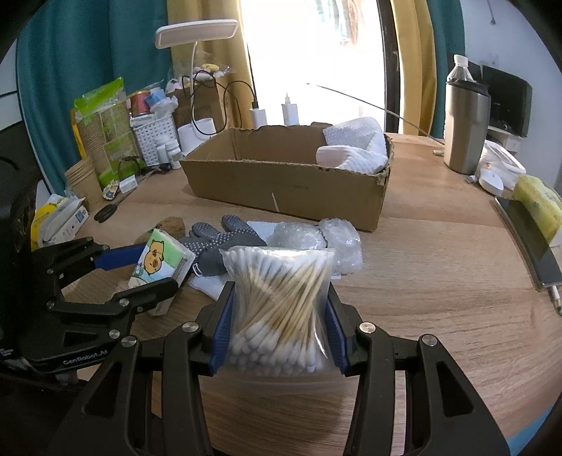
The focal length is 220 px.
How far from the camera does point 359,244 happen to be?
157 mm

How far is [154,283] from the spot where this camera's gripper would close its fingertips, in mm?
93

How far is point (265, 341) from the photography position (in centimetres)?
9.0

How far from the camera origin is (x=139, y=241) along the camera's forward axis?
205 millimetres

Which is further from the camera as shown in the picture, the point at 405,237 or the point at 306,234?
the point at 405,237

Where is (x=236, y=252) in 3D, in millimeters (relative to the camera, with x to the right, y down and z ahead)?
(-24, 13, 123)

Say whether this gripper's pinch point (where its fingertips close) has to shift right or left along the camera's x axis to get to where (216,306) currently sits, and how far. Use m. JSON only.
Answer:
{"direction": "left", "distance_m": 0.030}

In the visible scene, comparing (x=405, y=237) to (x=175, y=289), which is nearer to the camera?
(x=175, y=289)

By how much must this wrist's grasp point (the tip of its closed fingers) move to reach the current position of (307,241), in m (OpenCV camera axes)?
(0.021, -0.028, 0.029)

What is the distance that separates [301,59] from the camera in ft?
3.548

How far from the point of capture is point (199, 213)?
0.909 feet

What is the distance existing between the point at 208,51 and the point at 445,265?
74.4cm

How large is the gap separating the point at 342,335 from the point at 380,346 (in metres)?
0.016

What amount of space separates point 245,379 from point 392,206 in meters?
0.233

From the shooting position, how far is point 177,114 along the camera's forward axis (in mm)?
461

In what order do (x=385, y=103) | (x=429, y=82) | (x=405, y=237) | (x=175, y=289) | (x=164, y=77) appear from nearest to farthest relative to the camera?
(x=175, y=289), (x=405, y=237), (x=164, y=77), (x=429, y=82), (x=385, y=103)

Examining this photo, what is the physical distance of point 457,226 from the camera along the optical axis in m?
0.186

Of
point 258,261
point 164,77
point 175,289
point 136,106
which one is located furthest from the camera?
point 164,77

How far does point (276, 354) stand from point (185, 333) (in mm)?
42

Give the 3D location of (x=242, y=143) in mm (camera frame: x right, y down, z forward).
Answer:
(-61, -147, 347)

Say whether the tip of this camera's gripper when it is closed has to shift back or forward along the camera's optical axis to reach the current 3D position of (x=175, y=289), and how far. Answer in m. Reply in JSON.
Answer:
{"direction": "forward", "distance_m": 0.024}

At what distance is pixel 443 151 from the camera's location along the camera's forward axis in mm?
344

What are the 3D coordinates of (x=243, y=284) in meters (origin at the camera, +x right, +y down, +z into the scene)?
(-0.018, 0.029, 0.111)

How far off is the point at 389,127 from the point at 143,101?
1.249m

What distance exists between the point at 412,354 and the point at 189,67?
69.5 centimetres

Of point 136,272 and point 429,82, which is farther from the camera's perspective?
point 429,82

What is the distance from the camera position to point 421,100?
67.3 centimetres
